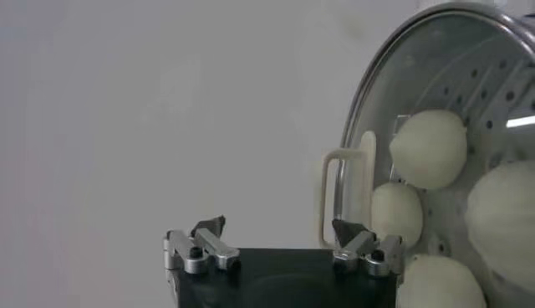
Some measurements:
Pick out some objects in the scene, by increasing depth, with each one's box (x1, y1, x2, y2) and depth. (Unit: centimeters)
white steamed bun: [465, 161, 535, 294], 15.4 cm
white steamed bun: [396, 255, 486, 308], 22.4 cm
metal steamer pot: [318, 3, 535, 308], 23.1 cm
white steamed bun: [390, 110, 467, 189], 24.2 cm
white steamed bun: [371, 183, 423, 248], 30.0 cm

